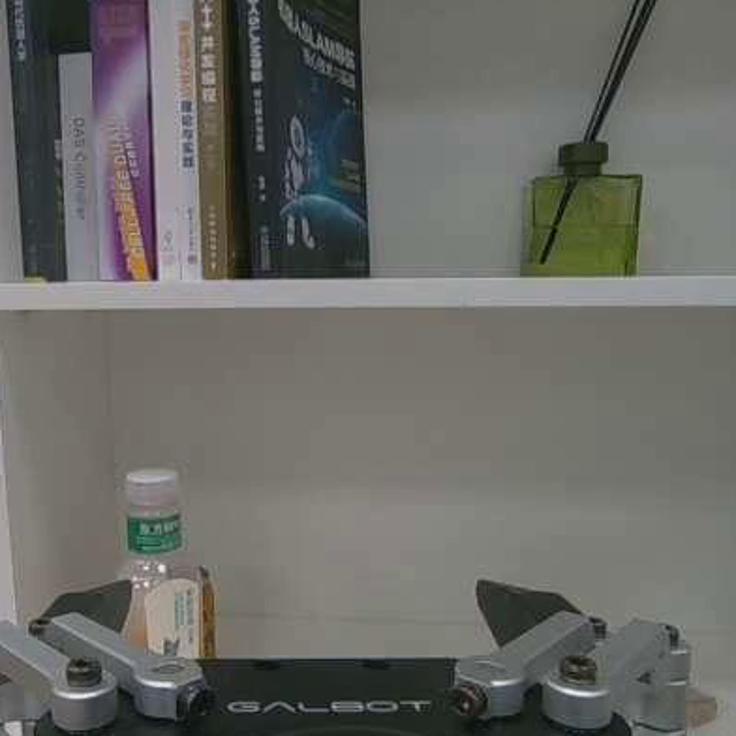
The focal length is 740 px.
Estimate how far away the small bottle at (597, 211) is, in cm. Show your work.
Physical span ≈ 8.9 cm
Edges: (532, 207), (639, 214)
Span in pixels = √((639 - 532)² + (214 - 207)²) = 107 px
Distance from the camera = focal length · physical span / span in pixels = 740 · 8.9 / 107 = 61.6 cm
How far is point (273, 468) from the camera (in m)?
0.752
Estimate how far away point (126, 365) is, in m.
0.750
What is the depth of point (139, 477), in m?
0.548
